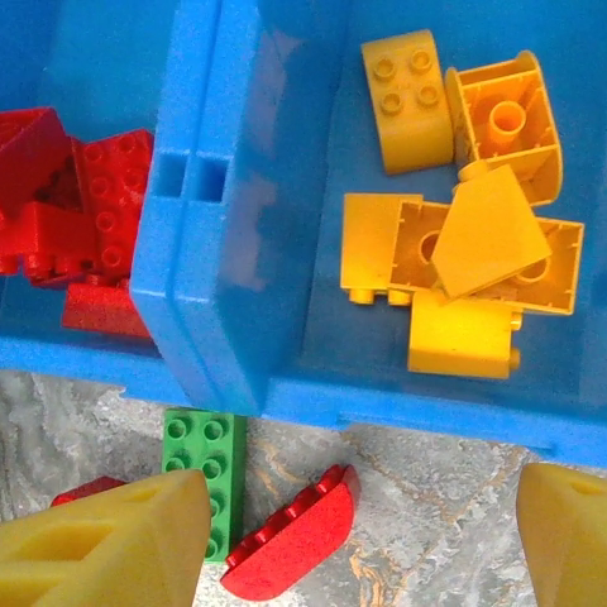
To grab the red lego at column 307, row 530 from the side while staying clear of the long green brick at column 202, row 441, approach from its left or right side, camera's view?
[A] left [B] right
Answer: B
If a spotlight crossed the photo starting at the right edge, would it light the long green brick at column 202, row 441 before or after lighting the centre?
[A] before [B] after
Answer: B
